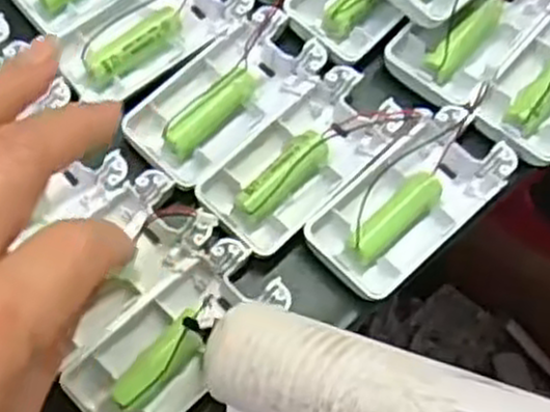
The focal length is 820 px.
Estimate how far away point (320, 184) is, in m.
0.357
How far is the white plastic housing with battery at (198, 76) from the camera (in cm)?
37.5
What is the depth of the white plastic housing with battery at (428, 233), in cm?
35.9
